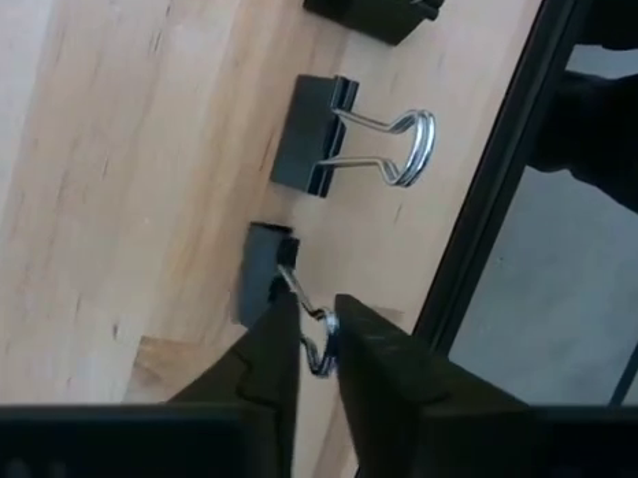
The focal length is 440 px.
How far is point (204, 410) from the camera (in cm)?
3.5
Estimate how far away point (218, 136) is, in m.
0.13
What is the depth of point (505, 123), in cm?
16.1
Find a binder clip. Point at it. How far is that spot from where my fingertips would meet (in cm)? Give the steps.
Where the fingertips would meet: at (318, 313), depth: about 11.0 cm
Binder clip: at (378, 10), depth: about 12.7 cm
Ahead = object depth - fingertip depth = 12.7 - 11.0 = 1.7 cm
Right of the fingertips: about 1.9 cm
Down from the fingertips: about -8.4 cm
Straight-line distance = sqrt(ahead^2 + right^2 + down^2) = sqrt(1.7^2 + 1.9^2 + (-8.4)^2) = 8.8 cm
